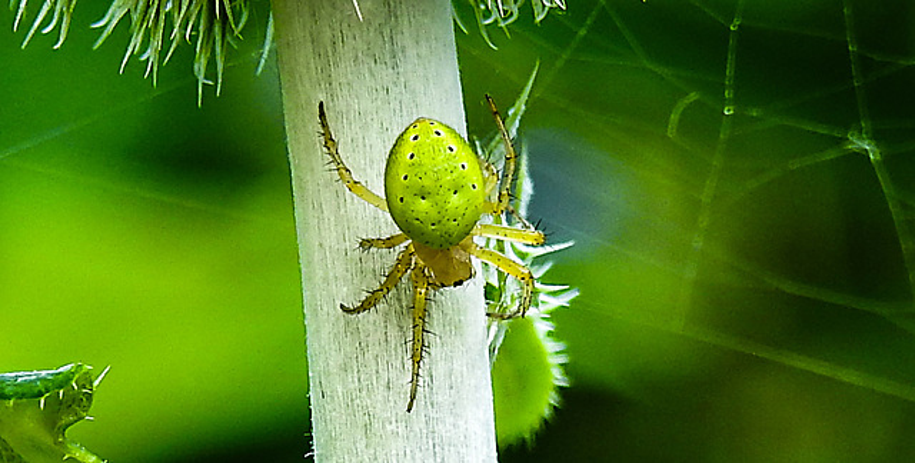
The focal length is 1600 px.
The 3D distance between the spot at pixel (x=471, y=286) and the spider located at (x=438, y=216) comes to 4 mm.
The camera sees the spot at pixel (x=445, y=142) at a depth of 58 mm.
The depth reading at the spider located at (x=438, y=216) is 61 mm.
